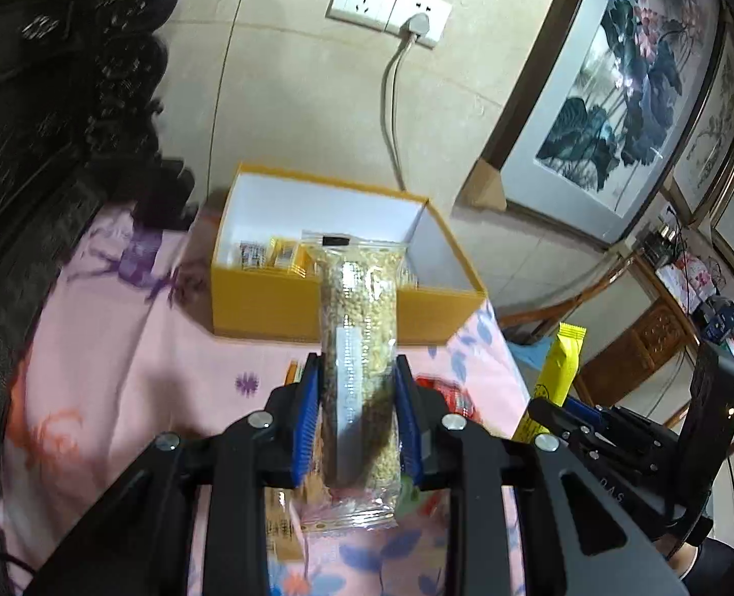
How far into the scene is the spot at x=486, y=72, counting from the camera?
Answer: about 0.400 meters
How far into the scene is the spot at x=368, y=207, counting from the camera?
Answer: about 0.507 meters
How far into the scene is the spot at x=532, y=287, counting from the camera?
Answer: about 0.900 meters
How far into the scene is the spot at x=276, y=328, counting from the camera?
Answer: about 0.344 meters
